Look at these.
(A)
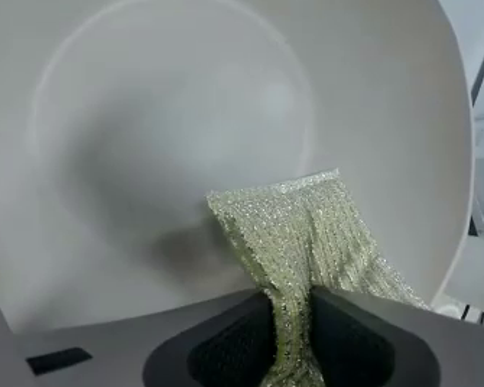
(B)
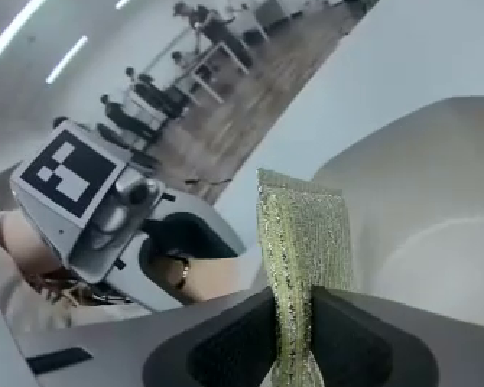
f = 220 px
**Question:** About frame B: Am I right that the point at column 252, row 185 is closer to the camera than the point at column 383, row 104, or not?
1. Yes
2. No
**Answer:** 2

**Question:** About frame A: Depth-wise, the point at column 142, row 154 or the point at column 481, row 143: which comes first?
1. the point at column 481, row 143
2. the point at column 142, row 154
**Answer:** 2

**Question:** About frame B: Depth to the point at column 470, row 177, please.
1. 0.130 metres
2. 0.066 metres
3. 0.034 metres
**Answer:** 1

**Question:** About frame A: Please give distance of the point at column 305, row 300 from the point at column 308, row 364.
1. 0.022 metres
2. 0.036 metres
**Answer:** 2

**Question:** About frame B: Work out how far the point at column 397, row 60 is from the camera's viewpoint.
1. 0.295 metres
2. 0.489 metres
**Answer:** 1

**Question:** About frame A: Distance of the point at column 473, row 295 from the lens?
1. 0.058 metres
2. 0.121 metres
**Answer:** 2

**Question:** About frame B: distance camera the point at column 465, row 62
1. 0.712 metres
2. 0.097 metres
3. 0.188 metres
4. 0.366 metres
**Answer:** 3

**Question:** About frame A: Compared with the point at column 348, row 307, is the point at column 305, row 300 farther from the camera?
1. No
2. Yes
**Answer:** 2

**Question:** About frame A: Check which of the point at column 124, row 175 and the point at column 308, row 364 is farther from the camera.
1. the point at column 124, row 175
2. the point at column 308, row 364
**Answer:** 1

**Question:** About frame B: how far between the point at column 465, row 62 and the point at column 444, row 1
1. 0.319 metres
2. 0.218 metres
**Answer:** 1

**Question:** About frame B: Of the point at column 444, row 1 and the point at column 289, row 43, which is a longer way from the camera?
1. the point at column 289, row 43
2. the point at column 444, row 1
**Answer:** 1

